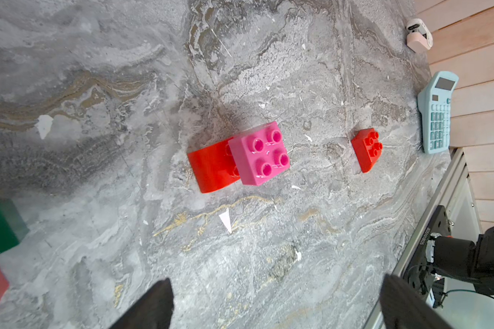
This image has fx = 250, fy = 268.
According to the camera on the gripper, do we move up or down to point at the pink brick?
Up
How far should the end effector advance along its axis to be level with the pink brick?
0.083 metres
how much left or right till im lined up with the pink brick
Left: 0.013 metres
